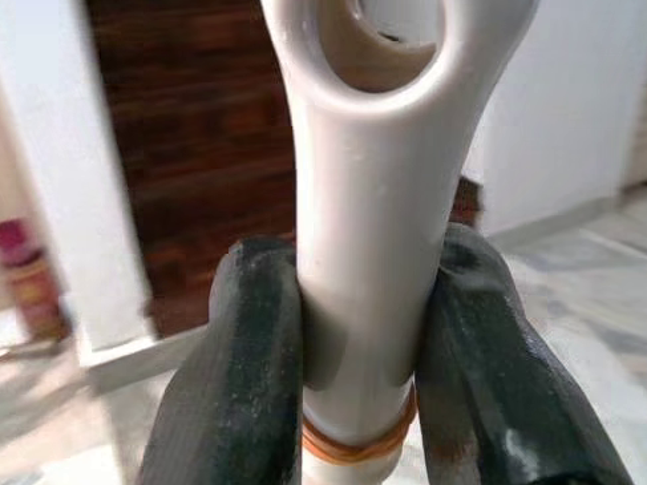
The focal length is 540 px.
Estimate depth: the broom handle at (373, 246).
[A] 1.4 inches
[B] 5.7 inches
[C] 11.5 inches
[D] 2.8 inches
D
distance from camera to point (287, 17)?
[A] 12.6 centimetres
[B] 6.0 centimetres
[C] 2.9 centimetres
B
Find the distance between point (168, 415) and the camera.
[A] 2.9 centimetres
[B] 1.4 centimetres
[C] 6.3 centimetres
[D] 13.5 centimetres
C
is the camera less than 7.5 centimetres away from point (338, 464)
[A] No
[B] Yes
A
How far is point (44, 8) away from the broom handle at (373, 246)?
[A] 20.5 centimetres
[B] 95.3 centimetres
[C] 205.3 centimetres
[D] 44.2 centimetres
B
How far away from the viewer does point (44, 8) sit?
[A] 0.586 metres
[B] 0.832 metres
B
